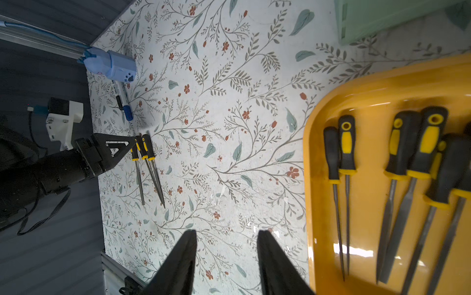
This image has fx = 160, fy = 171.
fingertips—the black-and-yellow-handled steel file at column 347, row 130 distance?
Roughly 169 mm.
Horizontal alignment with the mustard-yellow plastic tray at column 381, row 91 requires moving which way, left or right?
Confirmed: right.
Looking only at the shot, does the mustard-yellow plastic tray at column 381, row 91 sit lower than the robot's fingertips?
No.
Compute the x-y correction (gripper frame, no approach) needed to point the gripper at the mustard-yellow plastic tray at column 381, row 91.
Shift 148 mm to the right and 59 mm up.
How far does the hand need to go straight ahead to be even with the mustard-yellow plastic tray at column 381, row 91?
About 103 mm along the axis.
